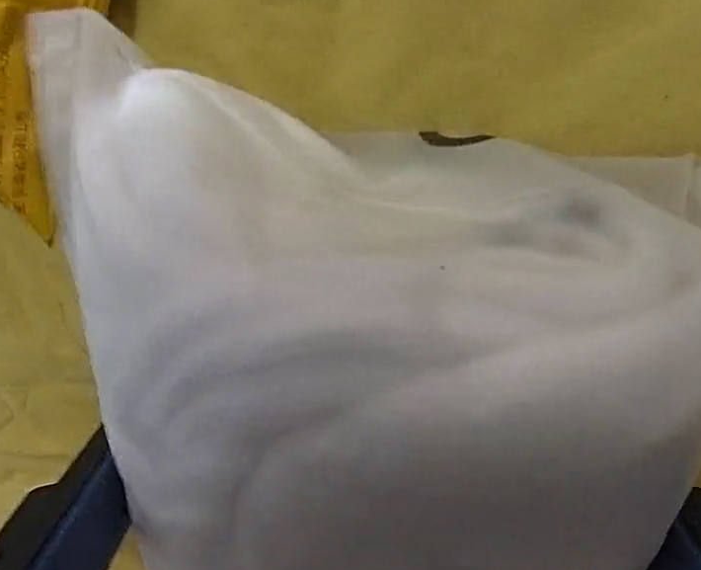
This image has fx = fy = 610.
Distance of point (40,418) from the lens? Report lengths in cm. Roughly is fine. About 13 centimetres from the camera.
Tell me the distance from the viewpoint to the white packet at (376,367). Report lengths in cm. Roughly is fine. Around 8 centimetres.
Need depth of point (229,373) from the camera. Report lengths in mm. That's 84 millimetres.
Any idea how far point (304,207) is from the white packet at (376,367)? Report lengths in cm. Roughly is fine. About 3 centimetres, straight-line.
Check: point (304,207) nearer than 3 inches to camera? no
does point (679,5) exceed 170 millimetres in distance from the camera no
